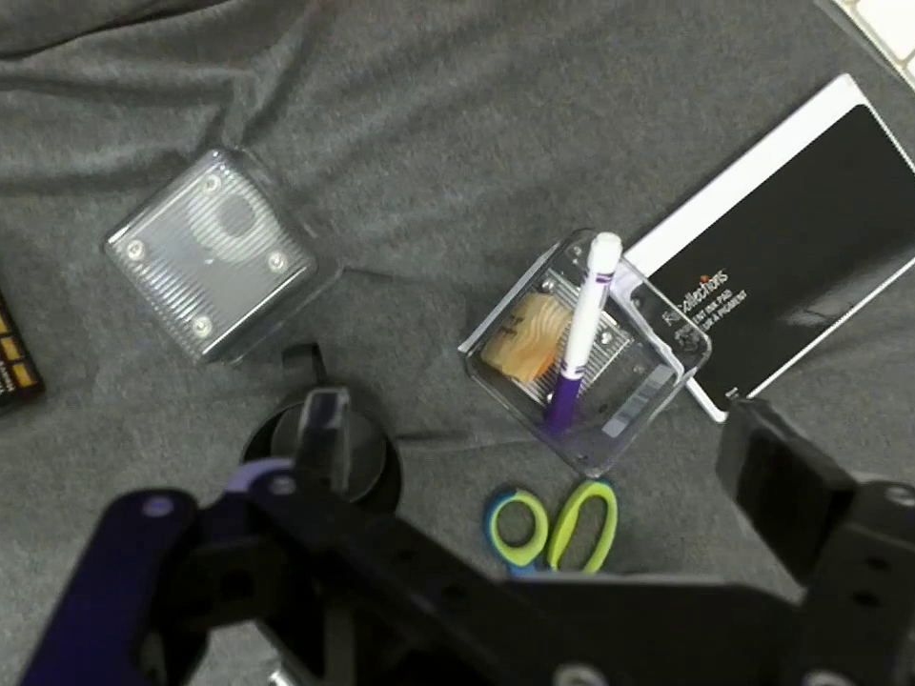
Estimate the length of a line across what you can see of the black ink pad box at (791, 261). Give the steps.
Physical span ≈ 12.5 cm
Edge pixels: (719, 174), (842, 323)
Span in the image = √((842 - 719)² + (323 - 174)²) = 193 px
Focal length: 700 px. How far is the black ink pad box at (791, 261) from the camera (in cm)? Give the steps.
Distance = focal length · physical span / span in the image = 700 · 12.5 / 193 = 45.3 cm
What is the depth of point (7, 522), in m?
0.451
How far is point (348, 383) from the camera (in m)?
0.451
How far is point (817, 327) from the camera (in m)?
0.450
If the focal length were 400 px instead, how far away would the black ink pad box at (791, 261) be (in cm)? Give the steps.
Distance = focal length · physical span / span in the image = 400 · 12.5 / 193 = 25.9 cm
